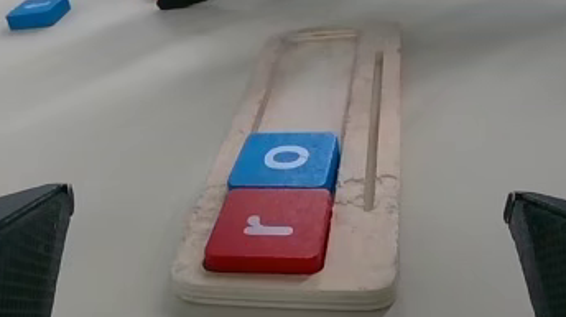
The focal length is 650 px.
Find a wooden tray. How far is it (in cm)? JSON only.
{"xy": [323, 78], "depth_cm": 24.2}
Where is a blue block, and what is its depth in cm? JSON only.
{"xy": [301, 160], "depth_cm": 18.8}
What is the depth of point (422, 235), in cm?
17.0
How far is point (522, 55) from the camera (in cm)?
24.1
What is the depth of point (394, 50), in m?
0.247
